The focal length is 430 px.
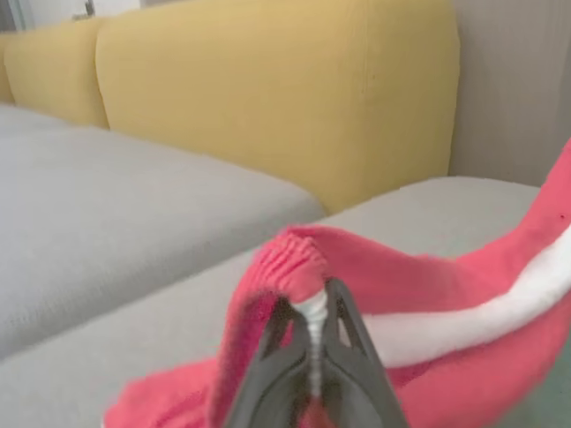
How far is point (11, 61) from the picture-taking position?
7.180 ft

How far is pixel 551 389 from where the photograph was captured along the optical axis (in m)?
0.251

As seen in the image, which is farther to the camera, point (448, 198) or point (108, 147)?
point (108, 147)

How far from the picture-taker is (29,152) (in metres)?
1.076

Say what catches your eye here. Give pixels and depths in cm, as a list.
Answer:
- yellow backrest (280,74): 82.6 cm

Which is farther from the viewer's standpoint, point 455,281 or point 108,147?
point 108,147

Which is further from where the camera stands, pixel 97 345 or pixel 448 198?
pixel 448 198

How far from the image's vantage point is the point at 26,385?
30.3cm

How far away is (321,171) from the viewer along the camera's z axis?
806 mm

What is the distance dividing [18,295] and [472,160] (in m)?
0.837

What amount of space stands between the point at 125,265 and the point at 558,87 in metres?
0.777

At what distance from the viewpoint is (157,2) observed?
1670mm

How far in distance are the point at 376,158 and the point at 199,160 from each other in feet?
1.297

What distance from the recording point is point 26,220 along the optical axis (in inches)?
25.65

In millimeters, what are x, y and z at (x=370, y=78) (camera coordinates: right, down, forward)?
(138, -218, 711)

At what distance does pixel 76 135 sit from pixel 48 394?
1129 mm

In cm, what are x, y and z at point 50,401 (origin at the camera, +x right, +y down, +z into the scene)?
(-15.7, 12.5, 28.3)

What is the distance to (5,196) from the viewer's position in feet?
2.495
